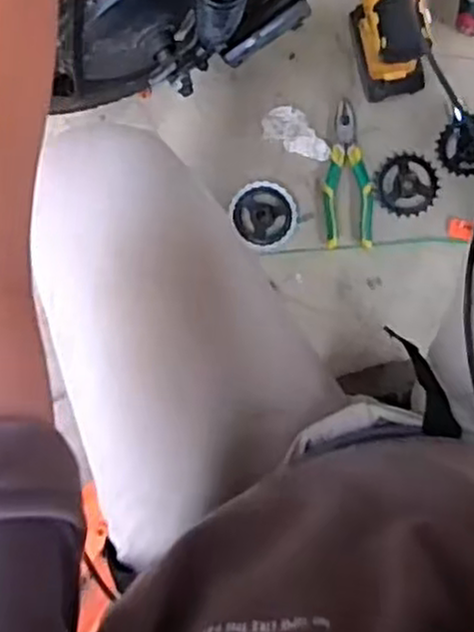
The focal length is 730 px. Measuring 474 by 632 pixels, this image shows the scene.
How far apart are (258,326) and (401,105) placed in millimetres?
533

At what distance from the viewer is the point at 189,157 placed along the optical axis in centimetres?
99.4

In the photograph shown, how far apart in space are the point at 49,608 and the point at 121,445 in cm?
29.8

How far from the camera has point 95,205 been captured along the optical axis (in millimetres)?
518

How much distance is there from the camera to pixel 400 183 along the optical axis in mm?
947

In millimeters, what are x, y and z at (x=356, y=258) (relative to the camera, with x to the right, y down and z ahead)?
(159, -81, 970)

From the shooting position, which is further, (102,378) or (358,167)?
(358,167)

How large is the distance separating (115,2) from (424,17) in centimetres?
31.2

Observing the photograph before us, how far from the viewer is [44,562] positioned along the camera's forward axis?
0.786ft

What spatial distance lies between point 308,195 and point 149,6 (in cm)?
34.6

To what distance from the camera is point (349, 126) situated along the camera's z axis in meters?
0.936

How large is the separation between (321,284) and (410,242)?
0.130 m

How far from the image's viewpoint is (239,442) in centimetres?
53.2

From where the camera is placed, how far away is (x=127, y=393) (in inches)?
20.87

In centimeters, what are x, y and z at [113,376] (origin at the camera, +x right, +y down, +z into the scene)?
(-8.5, 3.8, 52.8)

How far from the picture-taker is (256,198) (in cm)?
97.0

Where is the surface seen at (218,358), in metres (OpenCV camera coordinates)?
(-0.012, 0.026, 0.513)

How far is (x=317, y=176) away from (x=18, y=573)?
79.0cm

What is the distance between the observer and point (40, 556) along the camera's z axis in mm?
237
